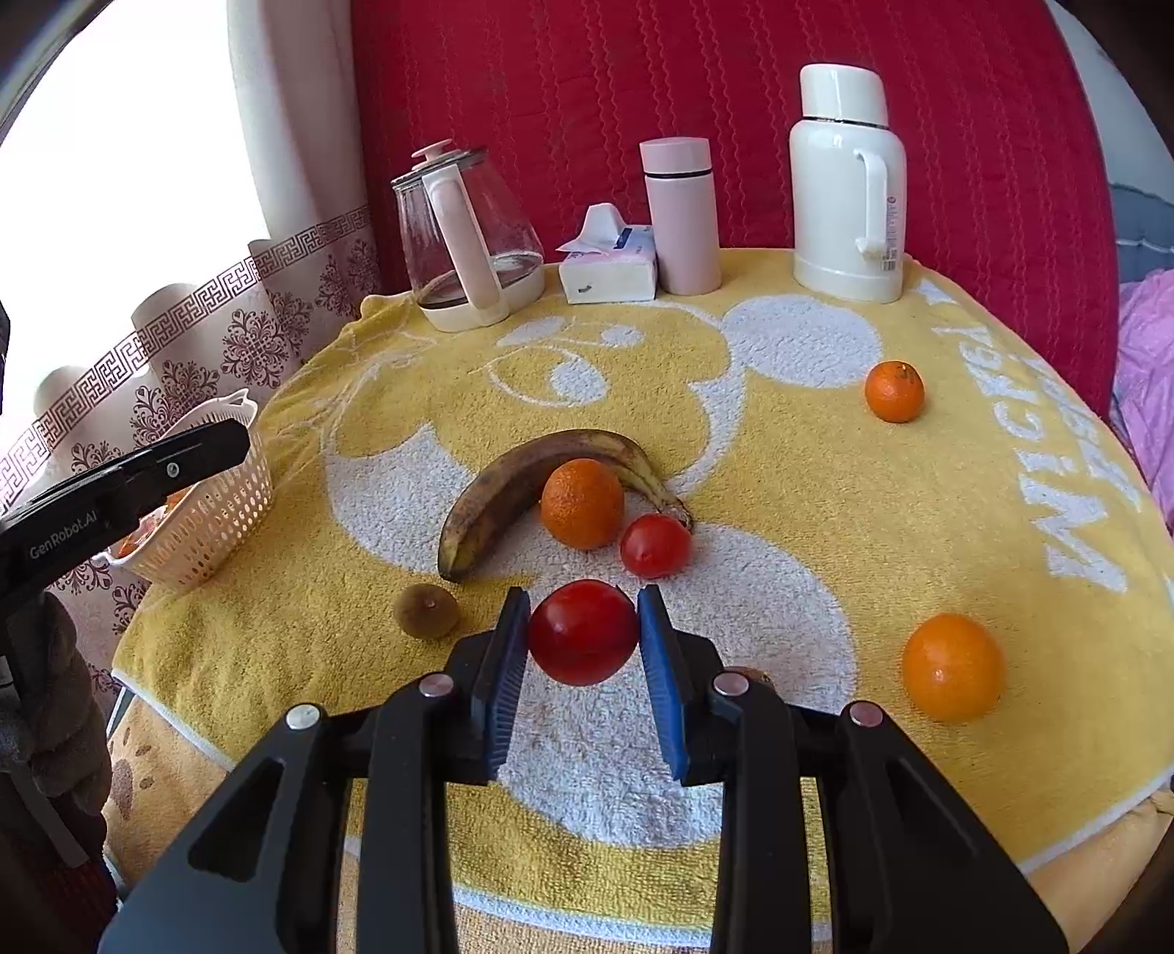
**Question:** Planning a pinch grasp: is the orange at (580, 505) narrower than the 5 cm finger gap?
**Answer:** Yes.

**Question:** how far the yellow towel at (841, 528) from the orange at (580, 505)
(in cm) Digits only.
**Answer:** 12.4

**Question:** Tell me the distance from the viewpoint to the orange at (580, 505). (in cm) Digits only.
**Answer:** 19.2

